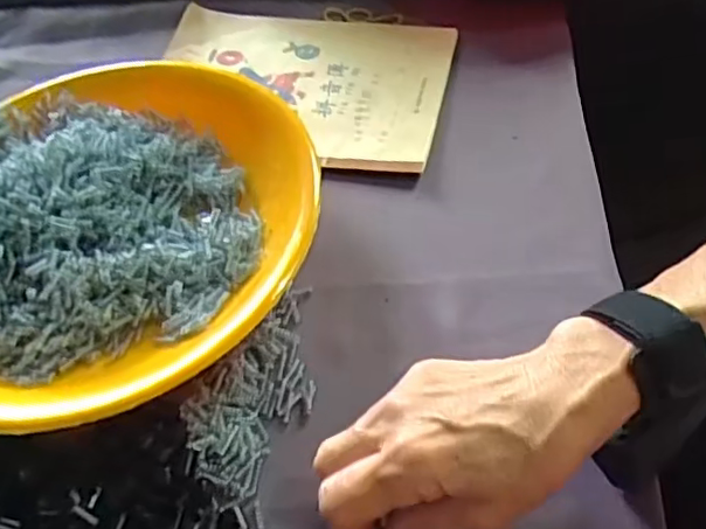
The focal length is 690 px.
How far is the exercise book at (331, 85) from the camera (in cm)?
48.3
